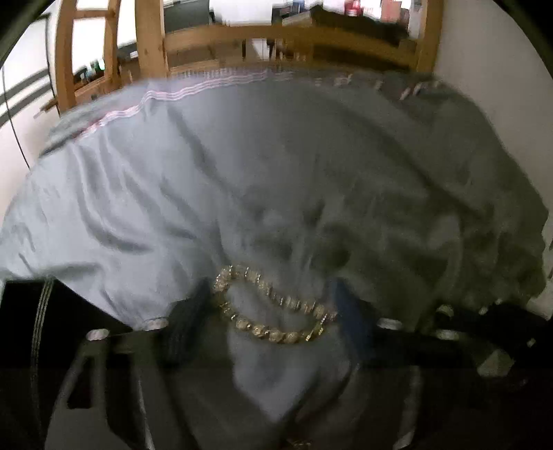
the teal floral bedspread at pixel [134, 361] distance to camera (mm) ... Not in the image
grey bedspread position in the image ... [241, 172]
